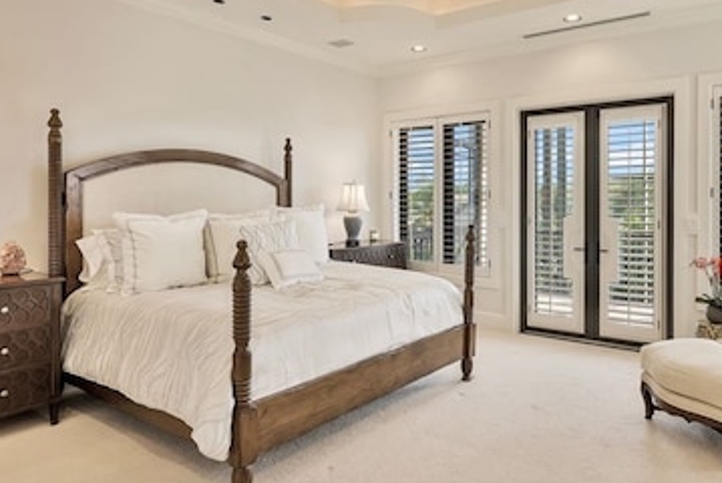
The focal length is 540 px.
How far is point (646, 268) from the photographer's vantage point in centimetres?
452

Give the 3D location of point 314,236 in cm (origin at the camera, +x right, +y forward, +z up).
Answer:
(-34, 469, 5)

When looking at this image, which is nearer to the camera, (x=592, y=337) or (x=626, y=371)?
(x=626, y=371)

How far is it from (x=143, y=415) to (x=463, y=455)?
5.72 feet

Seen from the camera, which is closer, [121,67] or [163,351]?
[163,351]

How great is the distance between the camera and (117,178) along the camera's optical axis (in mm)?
4421

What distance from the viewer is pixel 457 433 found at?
10.6 feet

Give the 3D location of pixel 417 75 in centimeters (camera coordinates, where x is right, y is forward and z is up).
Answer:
(68, 609, 192)

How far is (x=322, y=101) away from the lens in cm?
588

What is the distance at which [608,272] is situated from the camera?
15.7 ft

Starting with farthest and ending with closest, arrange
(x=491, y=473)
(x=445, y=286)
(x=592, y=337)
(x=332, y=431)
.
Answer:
(x=592, y=337), (x=445, y=286), (x=332, y=431), (x=491, y=473)

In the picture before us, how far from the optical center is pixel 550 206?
516 cm

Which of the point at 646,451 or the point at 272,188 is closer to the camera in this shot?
the point at 646,451

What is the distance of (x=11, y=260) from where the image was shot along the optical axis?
373 centimetres

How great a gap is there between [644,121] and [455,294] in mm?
2384

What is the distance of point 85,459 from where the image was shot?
3.21 metres

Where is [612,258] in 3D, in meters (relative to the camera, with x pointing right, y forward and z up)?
(2.36, 4.75, -0.16)

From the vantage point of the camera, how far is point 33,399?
12.0ft

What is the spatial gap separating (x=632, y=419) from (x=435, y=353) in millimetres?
1348

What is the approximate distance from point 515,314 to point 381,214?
205 centimetres

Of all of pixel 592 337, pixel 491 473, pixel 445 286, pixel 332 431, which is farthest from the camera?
pixel 592 337

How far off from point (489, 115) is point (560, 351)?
2.46 m

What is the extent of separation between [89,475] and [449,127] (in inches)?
172
